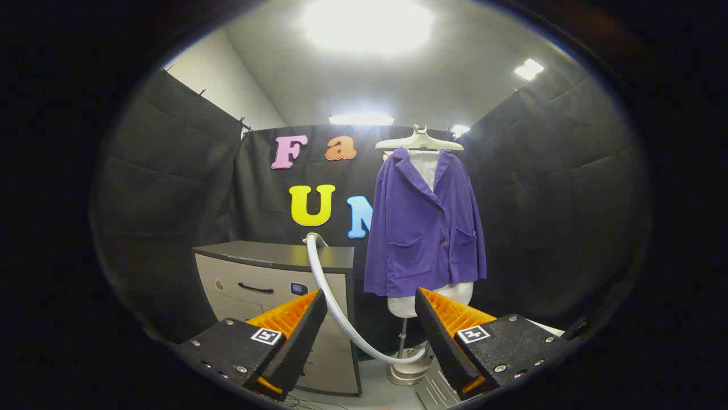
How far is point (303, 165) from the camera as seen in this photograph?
1.253 m

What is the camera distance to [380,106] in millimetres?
2610

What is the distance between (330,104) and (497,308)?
11.388 feet

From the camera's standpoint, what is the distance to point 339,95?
2.251 metres

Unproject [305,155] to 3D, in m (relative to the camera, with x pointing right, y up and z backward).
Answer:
(-0.474, 0.486, -1.263)

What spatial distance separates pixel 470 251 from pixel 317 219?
3.081 feet

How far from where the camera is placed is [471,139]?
1.239m

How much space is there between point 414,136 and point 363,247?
2.660 ft

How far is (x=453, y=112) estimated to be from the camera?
2.548 m

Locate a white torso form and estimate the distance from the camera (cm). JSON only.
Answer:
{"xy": [456, 293], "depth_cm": 54.7}

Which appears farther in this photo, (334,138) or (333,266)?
(334,138)

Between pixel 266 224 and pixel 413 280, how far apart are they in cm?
102.5

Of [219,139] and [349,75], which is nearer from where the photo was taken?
[219,139]

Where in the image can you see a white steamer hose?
[331,300]

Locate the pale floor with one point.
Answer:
[375, 393]

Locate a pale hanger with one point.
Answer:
[420,141]

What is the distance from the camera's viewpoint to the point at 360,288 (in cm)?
106.0

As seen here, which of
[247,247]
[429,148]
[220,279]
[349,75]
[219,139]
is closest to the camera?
[220,279]

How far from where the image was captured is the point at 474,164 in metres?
1.215

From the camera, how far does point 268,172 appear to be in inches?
46.60

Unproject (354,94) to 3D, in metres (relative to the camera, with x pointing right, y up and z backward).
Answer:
(-0.218, 2.014, -2.253)

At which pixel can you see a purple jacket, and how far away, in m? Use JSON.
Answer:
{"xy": [425, 228], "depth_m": 0.625}
